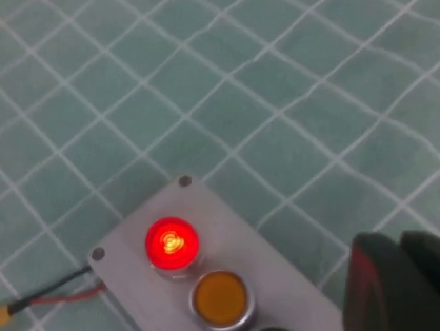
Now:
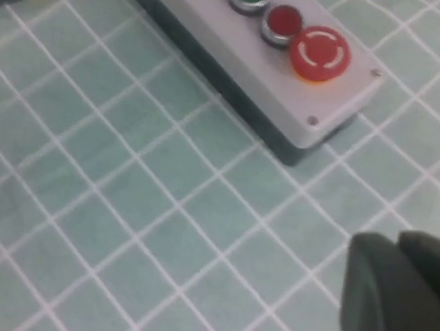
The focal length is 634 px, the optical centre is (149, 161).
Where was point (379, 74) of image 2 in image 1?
out of view
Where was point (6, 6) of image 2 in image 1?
out of view
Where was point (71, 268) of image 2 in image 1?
out of view
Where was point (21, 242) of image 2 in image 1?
out of view
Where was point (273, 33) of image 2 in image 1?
out of view
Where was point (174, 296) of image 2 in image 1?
out of view
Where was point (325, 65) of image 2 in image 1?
out of view
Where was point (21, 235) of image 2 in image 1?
out of view
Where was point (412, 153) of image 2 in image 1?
out of view
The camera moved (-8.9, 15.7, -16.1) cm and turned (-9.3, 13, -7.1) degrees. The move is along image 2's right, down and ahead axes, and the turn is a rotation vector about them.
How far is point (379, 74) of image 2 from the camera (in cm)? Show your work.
Same point in image 1: out of view, so can't triangulate
Estimated depth ~ 44.2 cm
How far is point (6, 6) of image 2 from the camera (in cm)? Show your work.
Same point in image 1: out of view, so can't triangulate
Estimated depth ~ 52.6 cm
